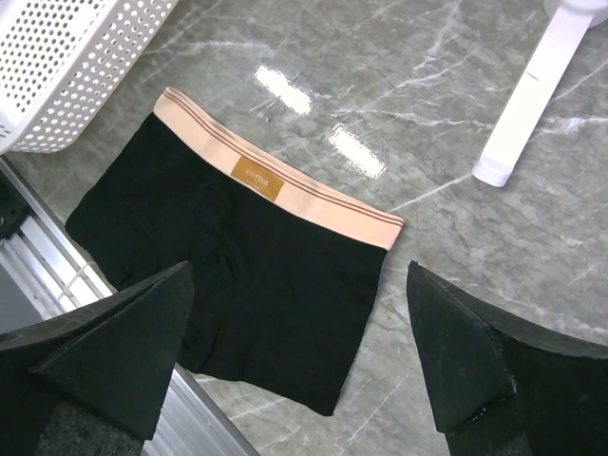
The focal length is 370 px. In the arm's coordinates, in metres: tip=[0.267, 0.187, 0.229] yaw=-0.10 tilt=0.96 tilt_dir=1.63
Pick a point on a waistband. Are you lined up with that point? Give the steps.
Waistband: pixel (252, 166)
Going straight down, the gripper lands at: (359, 259)
Error right in the image ≈ -0.108 m
Error up in the image ≈ 0.094 m
Image right, in the arm's axes = (cos(yaw), sin(yaw)) = (cos(-0.10), sin(-0.10)) = (0.995, -0.100)
Image up, in the arm's axes = (-sin(yaw), cos(yaw)) = (0.100, 0.995)
Move = error right × image right + error up × image up = -0.108 × (0.995, -0.100) + 0.094 × (0.100, 0.995) = (-0.098, 0.104) m
Goal = tip + move = (0.267, 0.187) + (-0.098, 0.104) = (0.169, 0.291) m
Length of the move = √((-0.098)² + 0.104²) = 0.143 m
Lined up (within 0.02 m)? 0.143 ≥ 0.02, so no
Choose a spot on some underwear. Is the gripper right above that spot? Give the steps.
Underwear: pixel (286, 252)
Going straight down, the gripper lands at: (359, 259)
Error right in the image ≈ -0.073 m
Error up in the image ≈ 0.007 m
Image right, in the arm's axes = (cos(yaw), sin(yaw)) = (cos(-0.10), sin(-0.10)) = (0.995, -0.100)
Image up, in the arm's axes = (-sin(yaw), cos(yaw)) = (0.100, 0.995)
Move = error right × image right + error up × image up = -0.073 × (0.995, -0.100) + 0.007 × (0.100, 0.995) = (-0.072, 0.014) m
Goal = tip + move = (0.267, 0.187) + (-0.072, 0.014) = (0.195, 0.201) m
Length of the move = √((-0.072)² + 0.014²) = 0.073 m
Lined up (within 0.02 m)? 0.073 ≥ 0.02, so no
